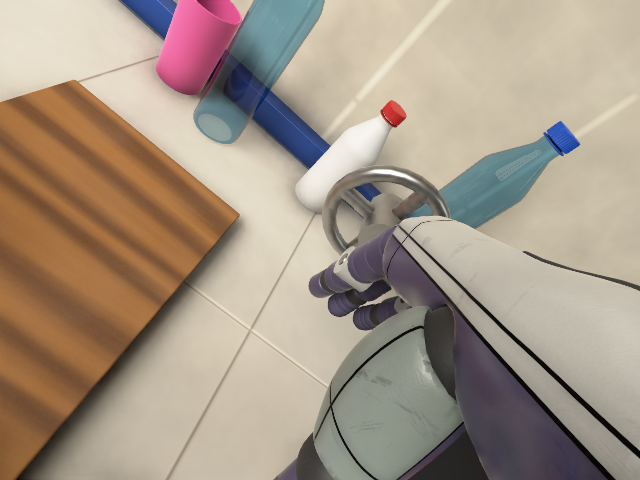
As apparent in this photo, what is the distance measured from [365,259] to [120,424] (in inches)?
8.91

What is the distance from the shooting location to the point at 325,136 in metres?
0.57

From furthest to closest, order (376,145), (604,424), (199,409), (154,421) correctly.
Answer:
(376,145), (199,409), (154,421), (604,424)

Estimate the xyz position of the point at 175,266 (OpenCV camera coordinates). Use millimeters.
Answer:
(-128, 24, 323)

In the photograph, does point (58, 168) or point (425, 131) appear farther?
point (425, 131)

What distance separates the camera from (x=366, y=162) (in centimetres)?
45.5

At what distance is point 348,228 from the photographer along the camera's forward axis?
22.02 inches

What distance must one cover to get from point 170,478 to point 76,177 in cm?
25.0

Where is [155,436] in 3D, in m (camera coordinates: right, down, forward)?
(-0.120, 0.143, 0.265)

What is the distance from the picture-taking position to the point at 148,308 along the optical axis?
11.40 inches

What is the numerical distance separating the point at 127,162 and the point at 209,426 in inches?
9.86

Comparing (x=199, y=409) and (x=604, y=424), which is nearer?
(x=604, y=424)

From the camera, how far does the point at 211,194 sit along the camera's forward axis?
39.5 cm

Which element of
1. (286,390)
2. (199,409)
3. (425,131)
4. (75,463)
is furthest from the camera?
(425,131)

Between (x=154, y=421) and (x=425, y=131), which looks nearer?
(x=154, y=421)

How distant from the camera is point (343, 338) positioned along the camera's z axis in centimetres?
43.2

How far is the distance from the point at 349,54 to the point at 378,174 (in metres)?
0.24

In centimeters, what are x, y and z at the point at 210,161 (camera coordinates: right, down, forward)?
(-13.5, -9.7, 45.0)

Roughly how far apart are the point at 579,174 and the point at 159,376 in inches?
22.11

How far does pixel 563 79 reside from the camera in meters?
0.44

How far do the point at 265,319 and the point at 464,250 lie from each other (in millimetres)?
312

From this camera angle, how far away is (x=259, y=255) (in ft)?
1.37

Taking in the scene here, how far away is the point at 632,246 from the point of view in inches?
21.06
